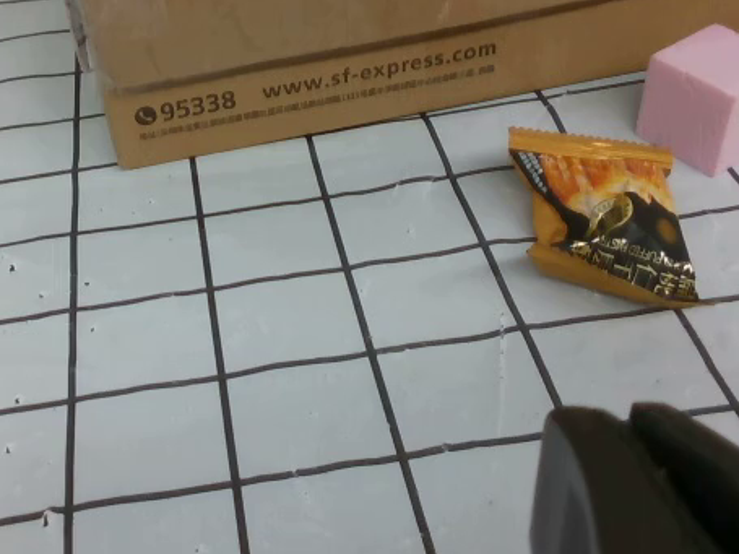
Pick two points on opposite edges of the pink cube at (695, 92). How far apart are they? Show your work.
Actual span ≈ 4.8 cm
Edges: (695, 34), (695, 166)
Span in pixels = 166 − 34 = 132 px
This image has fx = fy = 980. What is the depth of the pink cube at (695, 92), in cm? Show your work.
Depth = focal length × actual span ÷ span in pixels = 980 × 4.8 ÷ 132 = 35.6 cm
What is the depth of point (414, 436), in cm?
28.9
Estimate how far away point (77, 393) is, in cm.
31.6
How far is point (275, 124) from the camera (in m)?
0.396
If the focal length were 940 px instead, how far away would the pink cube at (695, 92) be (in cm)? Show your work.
Depth = focal length × actual span ÷ span in pixels = 940 × 4.8 ÷ 132 = 34.2 cm
